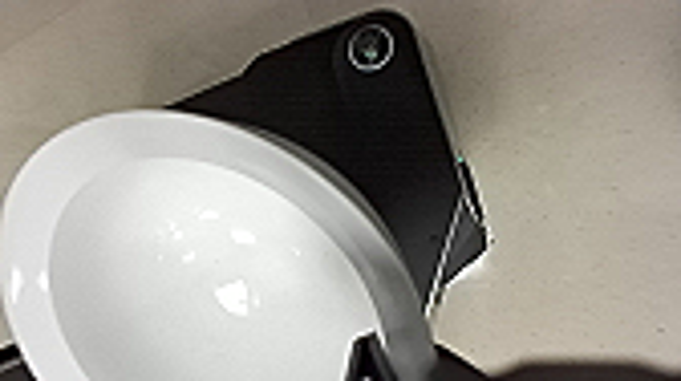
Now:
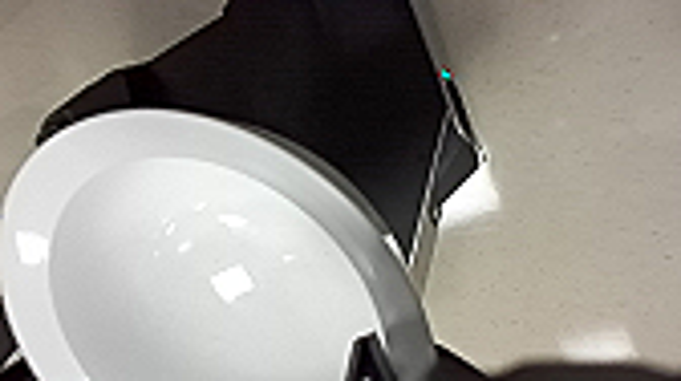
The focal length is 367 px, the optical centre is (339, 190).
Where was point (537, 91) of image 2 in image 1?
[533, 156]
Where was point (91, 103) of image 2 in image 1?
hidden
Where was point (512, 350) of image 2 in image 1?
out of view
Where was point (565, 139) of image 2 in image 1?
[560, 204]
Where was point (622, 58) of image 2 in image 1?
[613, 131]
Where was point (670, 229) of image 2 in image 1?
[663, 297]
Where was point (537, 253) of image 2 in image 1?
[532, 315]
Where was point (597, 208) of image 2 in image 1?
[592, 273]
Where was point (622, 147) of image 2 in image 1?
[614, 215]
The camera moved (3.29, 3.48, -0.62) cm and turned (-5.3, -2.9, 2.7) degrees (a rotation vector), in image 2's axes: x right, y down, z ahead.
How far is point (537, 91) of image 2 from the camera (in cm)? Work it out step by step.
In image 1: (533, 156)
Lens distortion: small
With the camera's turn undone = (533, 156) rotated by (5.3, 2.9, -2.7) degrees = (558, 110)
Disparity in x = 558 − 537 = 21 px
Pixels from centre = 558 − 339 = 219 px
Depth = (focal length × move right − pixels from centre × move ahead) / disparity = (367 × 3.29 − 219 × (-0.62)) / 21 = (1207.43 − (-135.78)) / 21 = 1343.21 / 21 = 64.0 cm
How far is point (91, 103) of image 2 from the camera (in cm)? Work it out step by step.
In image 1: hidden, so can't triangulate
Depth ≈ 58.0 cm
